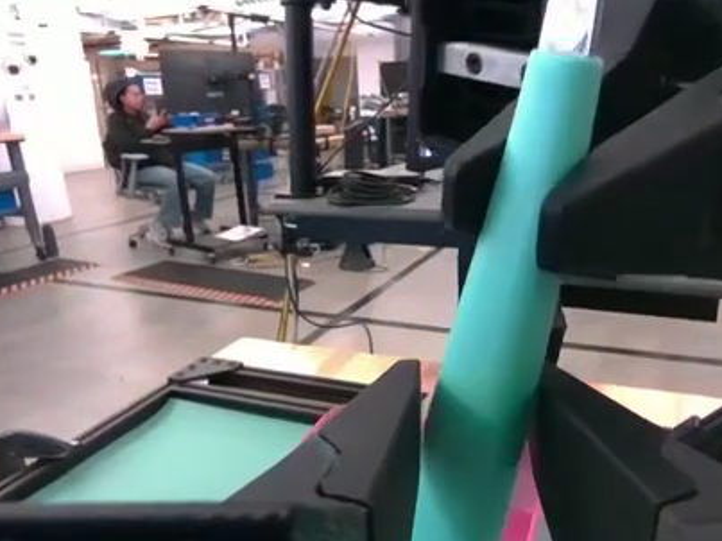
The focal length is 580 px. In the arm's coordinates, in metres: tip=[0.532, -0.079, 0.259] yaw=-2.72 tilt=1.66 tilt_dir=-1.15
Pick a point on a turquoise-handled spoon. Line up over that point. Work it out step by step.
Turquoise-handled spoon: pixel (489, 314)
Where the gripper would land: (474, 383)
Error right in the image ≈ 0.000 m
Error up in the image ≈ -0.012 m (measured parallel to the ground, though from here the point appears above the landing spot)
Image right, in the arm's axes = (cos(yaw), sin(yaw)) = (cos(-2.72), sin(-2.72)) = (-0.912, -0.409)
Image up, in the arm's axes = (-sin(yaw), cos(yaw)) = (0.409, -0.912)
Move = error right × image right + error up × image up = 0.000 × (-0.912, -0.409) + (-0.012) × (0.409, -0.912) = (-0.005, 0.011) m
New position = tip + move = (0.532, -0.079) + (-0.005, 0.011) = (0.527, -0.068) m
Distance to move = √((-0.005)² + 0.011²) = 0.012 m
Lined up to begin with (within 0.02 m)? 0.012 < 0.02, so yes
